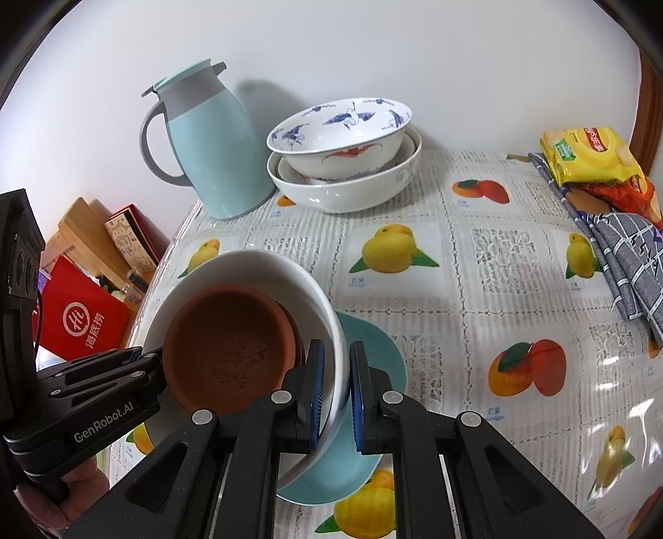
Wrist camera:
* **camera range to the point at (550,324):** 17.7 centimeters
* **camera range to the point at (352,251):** 26.5 centimeters
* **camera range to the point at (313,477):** 14.6 centimeters
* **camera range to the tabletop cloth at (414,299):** 22.3 centimeters
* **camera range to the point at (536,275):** 20.7 centimeters
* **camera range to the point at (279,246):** 29.7 centimeters
